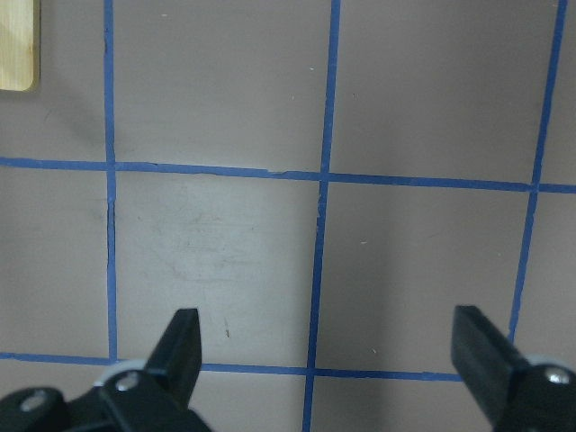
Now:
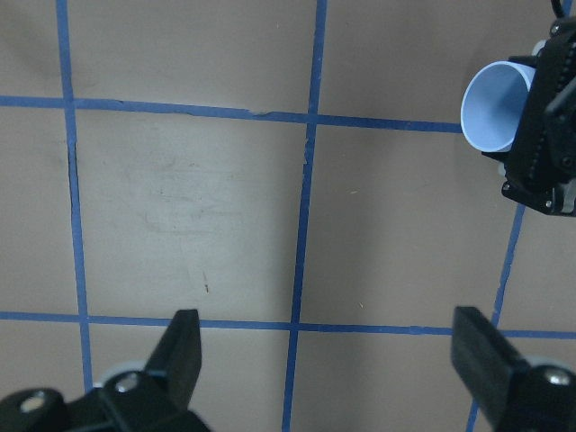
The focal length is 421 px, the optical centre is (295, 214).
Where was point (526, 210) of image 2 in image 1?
[528, 259]
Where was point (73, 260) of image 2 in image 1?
[106, 306]
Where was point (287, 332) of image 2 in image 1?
[303, 377]
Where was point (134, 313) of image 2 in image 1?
hidden
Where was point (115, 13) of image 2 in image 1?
[153, 90]
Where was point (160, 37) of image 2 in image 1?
[191, 109]
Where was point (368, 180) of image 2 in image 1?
[377, 231]
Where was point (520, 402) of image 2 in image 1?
on the gripper
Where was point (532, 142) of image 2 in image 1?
moved
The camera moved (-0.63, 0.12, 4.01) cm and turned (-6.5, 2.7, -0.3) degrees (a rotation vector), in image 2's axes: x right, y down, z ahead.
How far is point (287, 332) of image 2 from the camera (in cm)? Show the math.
In image 1: (303, 377)
Lens distortion: small
With the camera's turn undone = (303, 377) rotated by (6.5, -2.7, 0.3) degrees = (283, 324)
Parallax in y = 324 − 332 = -8 px, too small to triangulate
Depth ≈ 49.5 cm
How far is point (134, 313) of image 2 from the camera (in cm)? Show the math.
In image 1: hidden, so can't triangulate
Depth ≈ 47.8 cm
